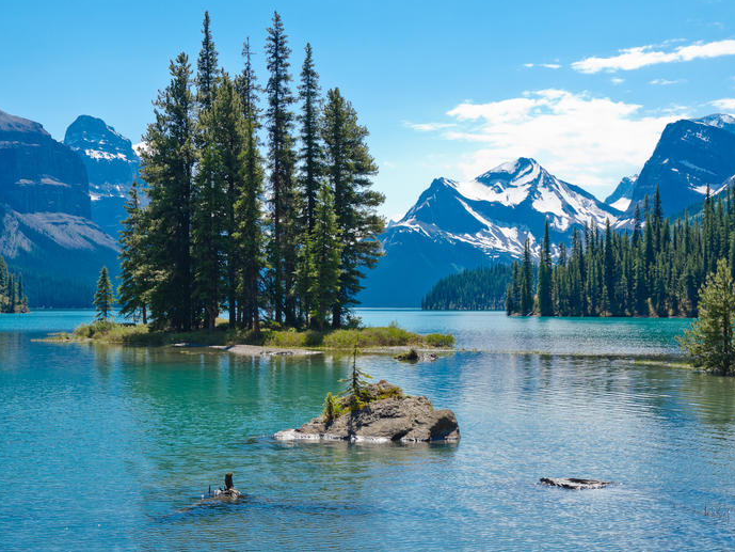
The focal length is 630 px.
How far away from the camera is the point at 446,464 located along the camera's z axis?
2015cm

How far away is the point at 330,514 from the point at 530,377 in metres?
31.2

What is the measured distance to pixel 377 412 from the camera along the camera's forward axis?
82.7 ft

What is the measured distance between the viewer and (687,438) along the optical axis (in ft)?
79.6

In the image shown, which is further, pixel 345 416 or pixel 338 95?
pixel 338 95

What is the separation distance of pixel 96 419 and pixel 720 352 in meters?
41.3

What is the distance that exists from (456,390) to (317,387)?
8.14 m

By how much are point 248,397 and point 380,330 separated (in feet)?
113

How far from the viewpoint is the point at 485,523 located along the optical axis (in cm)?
1489

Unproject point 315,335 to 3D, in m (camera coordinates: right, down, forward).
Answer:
(-5.28, 6.02, 63.46)

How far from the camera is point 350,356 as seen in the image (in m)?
56.6

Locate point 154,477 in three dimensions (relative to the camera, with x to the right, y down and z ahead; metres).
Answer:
(-6.26, 5.91, 18.38)

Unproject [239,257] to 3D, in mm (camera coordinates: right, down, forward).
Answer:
(-13142, -1861, 64416)

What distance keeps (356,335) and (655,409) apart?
110 ft

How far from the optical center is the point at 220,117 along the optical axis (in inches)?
2615

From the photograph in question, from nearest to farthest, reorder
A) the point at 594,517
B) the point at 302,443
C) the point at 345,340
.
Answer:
the point at 594,517, the point at 302,443, the point at 345,340

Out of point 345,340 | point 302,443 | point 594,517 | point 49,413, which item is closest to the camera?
point 594,517

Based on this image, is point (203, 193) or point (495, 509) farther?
point (203, 193)

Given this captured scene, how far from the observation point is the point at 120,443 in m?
22.8

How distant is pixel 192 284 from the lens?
69.1 m

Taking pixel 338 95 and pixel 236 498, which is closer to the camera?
pixel 236 498

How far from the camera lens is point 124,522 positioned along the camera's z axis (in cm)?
1463

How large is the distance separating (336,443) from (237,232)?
4242 cm
